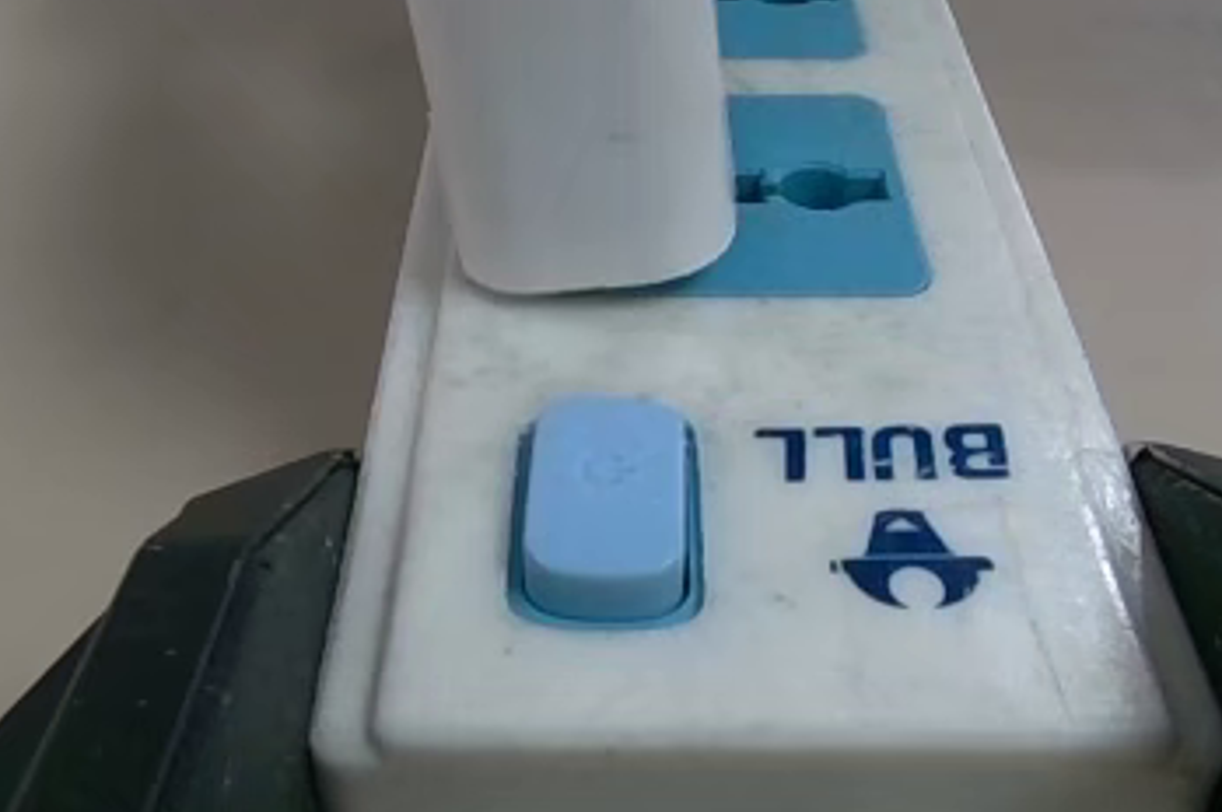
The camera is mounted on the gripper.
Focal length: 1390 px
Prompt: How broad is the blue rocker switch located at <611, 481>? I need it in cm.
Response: 1.2

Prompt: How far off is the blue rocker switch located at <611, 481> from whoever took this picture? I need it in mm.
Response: 92

